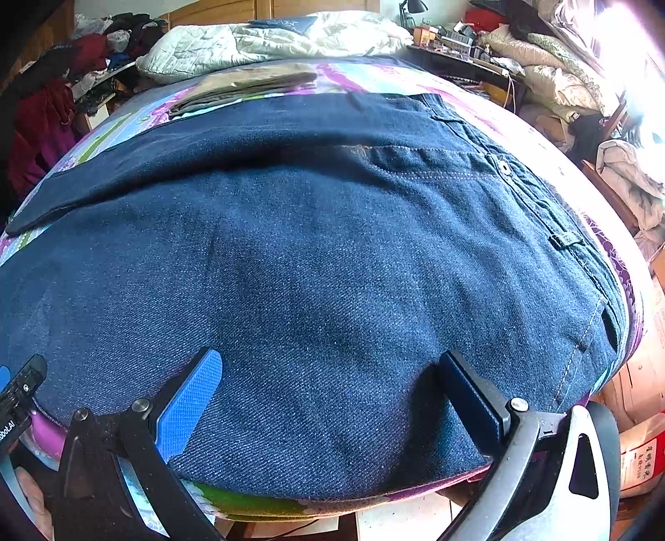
[request] Camera distance of pixel (131, 208)?
[reply] 17.5 cm
[request] Tell me the distance from the camera to pixel (459, 232).
[reply] 16.3 cm
[request] What's the distance from my viewpoint to the folded tan garment located at (249, 83)?
[reply] 37.6 cm
